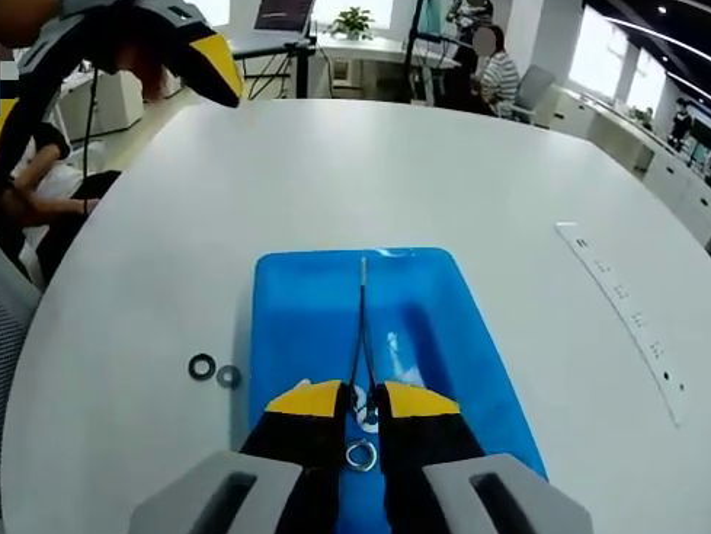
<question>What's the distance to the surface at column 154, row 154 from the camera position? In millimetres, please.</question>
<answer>Approximately 370 millimetres.</answer>
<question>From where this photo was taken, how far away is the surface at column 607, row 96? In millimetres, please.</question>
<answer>It's roughly 3221 millimetres from the lens.</answer>
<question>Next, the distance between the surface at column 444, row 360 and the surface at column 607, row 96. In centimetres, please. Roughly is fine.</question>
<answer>Roughly 587 centimetres.</answer>
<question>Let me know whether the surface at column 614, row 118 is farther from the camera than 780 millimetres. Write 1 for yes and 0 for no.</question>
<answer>1</answer>
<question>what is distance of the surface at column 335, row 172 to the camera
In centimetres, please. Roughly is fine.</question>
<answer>The camera is 36 centimetres from the surface at column 335, row 172.</answer>
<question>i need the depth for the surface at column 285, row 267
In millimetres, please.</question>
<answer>That's 179 millimetres.</answer>
